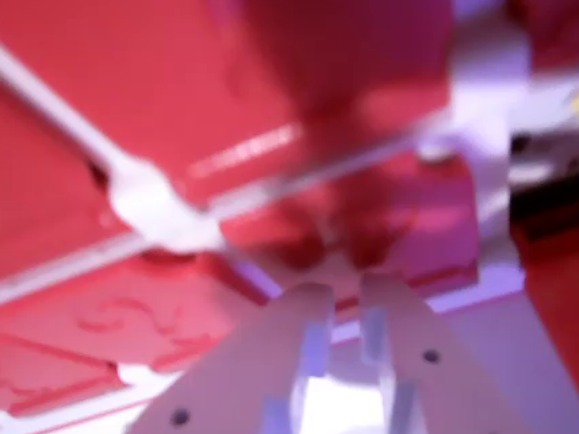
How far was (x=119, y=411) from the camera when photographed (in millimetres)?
108

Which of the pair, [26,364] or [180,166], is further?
[26,364]

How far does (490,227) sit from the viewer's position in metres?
0.06

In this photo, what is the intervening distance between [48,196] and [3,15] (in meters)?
0.02

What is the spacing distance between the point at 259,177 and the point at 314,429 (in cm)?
8.0

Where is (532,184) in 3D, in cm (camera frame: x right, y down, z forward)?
(3.5, -0.5, 6.7)

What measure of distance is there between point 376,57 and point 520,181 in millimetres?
41

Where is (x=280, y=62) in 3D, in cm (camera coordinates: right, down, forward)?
(-0.1, -1.1, 3.5)

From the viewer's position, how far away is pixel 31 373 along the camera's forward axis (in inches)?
3.01

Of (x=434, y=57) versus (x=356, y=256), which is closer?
(x=434, y=57)

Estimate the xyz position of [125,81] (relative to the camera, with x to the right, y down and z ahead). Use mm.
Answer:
(-12, -10, 35)

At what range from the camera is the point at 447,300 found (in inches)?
3.01

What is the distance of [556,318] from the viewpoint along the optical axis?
5.9 cm

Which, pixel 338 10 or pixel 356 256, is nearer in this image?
pixel 338 10

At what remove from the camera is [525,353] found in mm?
92

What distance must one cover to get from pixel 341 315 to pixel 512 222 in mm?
30

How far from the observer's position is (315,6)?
0.105ft

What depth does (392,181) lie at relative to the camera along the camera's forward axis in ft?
0.16

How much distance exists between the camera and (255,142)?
0.04m

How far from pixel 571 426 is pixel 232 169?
0.10 metres
